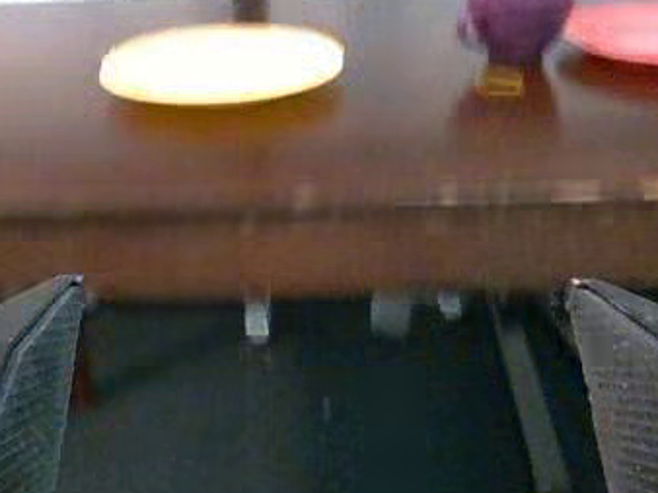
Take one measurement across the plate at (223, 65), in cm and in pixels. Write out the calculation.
Real size ≈ 20.5 cm
Edge pixels: (102, 65), (341, 65)
Apparent size = 341 − 102 = 239 px
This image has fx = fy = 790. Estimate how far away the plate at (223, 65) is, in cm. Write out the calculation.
Distance = focal length × real size / apparent size = 790 × 20.5 / 239 = 67.8 cm
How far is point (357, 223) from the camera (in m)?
0.47
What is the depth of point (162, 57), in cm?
71.3
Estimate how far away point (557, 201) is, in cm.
45.7
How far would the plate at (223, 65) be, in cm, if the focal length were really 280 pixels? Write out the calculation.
Distance = focal length × real size / apparent size = 280 × 20.5 / 239 = 24.0 cm
